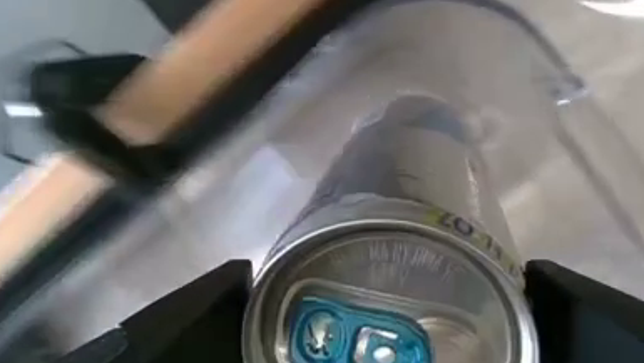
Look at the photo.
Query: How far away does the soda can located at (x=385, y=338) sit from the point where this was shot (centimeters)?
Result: 8.7 cm
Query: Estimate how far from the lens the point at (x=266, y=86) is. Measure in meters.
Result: 0.224 m
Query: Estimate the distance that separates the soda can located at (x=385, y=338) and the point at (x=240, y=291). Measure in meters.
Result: 0.026 m
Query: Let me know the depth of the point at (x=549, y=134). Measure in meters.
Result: 0.223 m
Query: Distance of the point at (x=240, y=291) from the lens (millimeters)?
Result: 94 mm
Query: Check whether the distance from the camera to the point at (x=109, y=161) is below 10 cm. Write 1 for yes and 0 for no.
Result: 0
